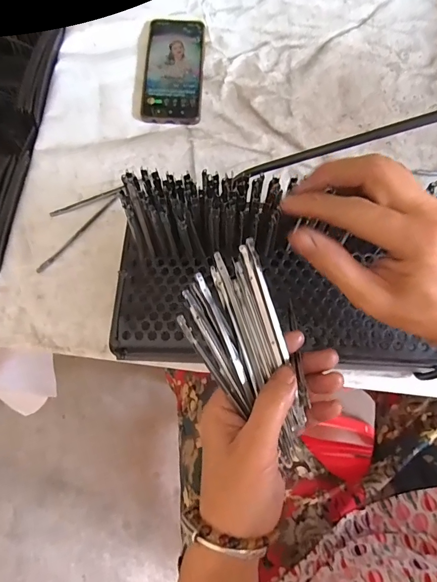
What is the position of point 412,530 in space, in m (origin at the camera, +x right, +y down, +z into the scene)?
(0.202, 0.250, 0.404)

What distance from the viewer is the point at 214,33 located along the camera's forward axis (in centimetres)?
54.9

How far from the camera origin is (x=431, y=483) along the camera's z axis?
0.42m

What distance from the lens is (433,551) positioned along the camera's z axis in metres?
0.39

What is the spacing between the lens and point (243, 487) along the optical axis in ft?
0.77

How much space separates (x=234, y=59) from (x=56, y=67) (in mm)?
240

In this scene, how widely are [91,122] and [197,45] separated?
0.605 feet

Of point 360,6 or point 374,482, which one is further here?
point 360,6

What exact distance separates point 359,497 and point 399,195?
35.1cm

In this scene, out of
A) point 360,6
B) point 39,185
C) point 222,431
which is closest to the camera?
point 222,431

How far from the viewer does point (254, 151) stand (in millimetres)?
479

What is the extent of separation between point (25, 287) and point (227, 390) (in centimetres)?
27.2

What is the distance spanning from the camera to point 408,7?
22.69 inches

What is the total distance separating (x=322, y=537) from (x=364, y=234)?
1.141 feet

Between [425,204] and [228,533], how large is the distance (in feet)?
0.72

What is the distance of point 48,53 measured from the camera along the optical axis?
20.31 inches

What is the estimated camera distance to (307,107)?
501 millimetres

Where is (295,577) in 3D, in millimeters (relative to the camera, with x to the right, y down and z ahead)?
(75, 277, 375)

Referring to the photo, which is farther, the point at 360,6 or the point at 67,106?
the point at 360,6

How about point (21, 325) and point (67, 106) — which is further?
point (67, 106)

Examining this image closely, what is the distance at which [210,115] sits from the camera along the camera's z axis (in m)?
0.50

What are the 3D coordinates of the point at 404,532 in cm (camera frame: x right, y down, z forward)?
(19.5, 25.2, 40.5)

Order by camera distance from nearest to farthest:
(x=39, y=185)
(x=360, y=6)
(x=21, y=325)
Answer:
1. (x=21, y=325)
2. (x=39, y=185)
3. (x=360, y=6)
